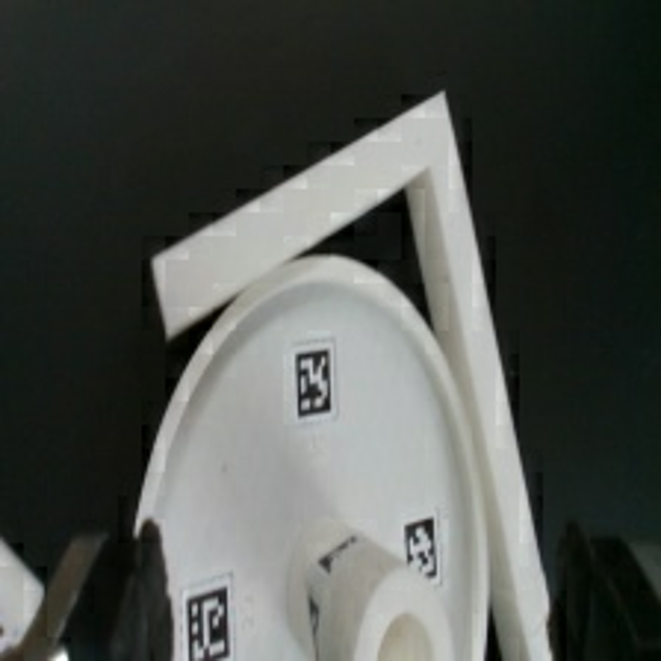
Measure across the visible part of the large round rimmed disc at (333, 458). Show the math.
True size ≈ 17.4 cm
Edges: (150, 461), (469, 456)
Size in the image = √((469 − 150)² + (461 − 456)²) = 319 px
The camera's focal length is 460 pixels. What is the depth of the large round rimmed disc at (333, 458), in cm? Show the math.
Depth = focal length × true size / size in the image = 460 × 17.4 / 319 = 25.1 cm
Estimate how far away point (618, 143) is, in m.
0.352
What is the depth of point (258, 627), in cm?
24.2
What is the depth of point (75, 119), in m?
0.231
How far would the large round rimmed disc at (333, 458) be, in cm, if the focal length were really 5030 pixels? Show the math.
Depth = focal length × true size / size in the image = 5030 × 17.4 / 319 = 274.4 cm
